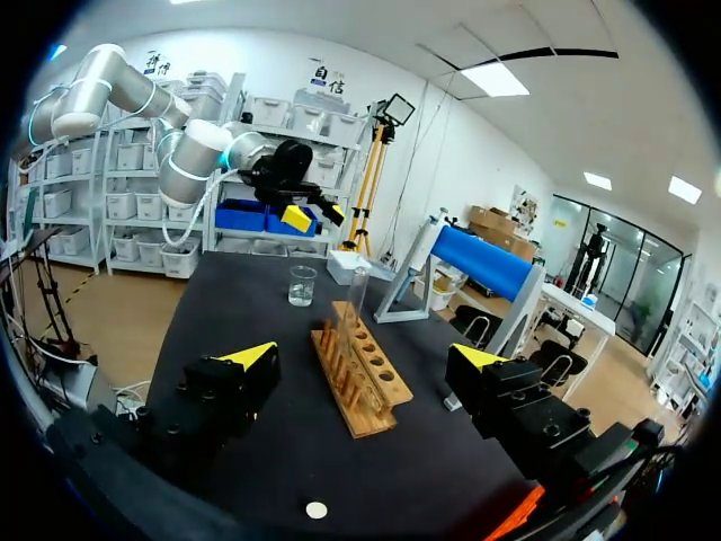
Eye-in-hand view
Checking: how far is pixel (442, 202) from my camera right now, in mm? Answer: Its depth is about 3107 mm.
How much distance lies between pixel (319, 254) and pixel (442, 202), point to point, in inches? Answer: It's about 71.8 in.
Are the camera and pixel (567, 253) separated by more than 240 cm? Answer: yes
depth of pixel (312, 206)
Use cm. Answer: I'd say 242.8 cm.
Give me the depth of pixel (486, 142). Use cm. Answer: Looks like 303.3 cm.
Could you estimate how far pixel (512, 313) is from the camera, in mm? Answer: Somewhere near 307 mm.
